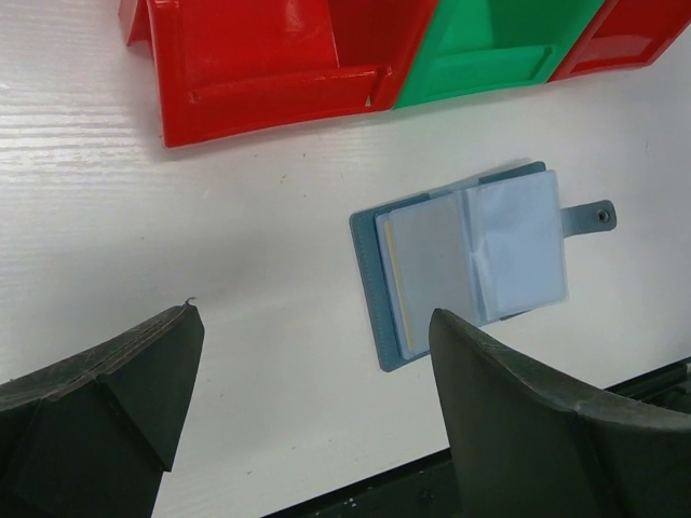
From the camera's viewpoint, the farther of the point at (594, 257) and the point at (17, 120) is the point at (594, 257).
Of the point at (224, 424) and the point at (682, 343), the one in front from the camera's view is the point at (224, 424).
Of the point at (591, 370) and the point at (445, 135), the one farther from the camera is the point at (591, 370).
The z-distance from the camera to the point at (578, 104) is 367 millimetres.
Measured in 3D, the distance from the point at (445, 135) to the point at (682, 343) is 369 millimetres.
